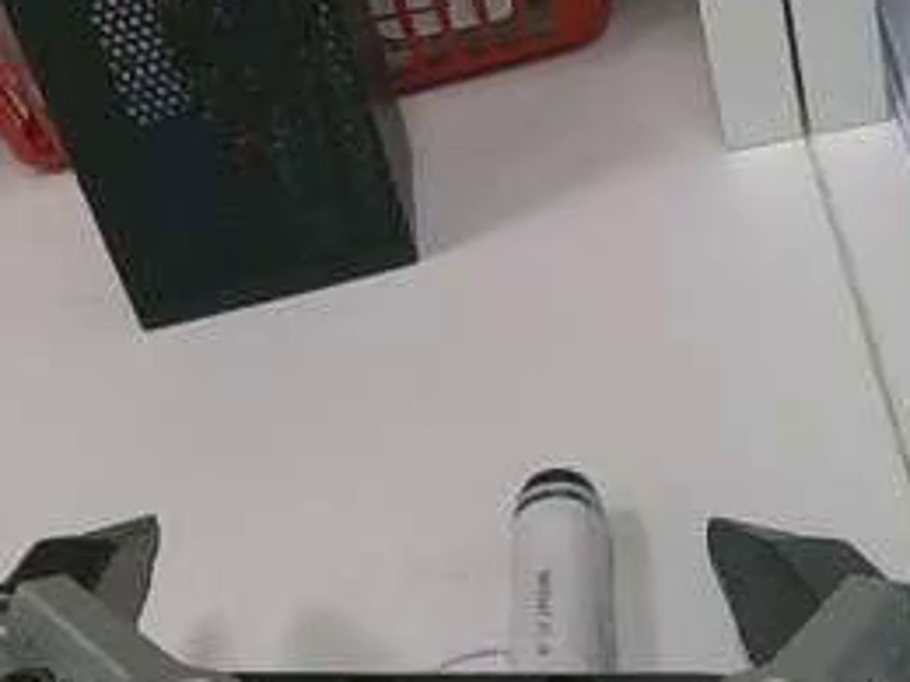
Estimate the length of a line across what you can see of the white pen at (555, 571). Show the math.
Real size ≈ 1.6 cm
Edge pixels: (512, 571), (614, 571)
Size in pixels = 614 - 512 = 102 px
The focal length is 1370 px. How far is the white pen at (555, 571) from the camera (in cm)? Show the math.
Distance = focal length × real size / size in pixels = 1370 × 1.6 / 102 = 21.5 cm
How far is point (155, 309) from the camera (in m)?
0.34
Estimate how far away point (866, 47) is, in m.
0.31
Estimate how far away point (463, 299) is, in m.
0.31
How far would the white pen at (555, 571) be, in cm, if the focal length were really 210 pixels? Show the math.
Distance = focal length × real size / size in pixels = 210 × 1.6 / 102 = 3.3 cm
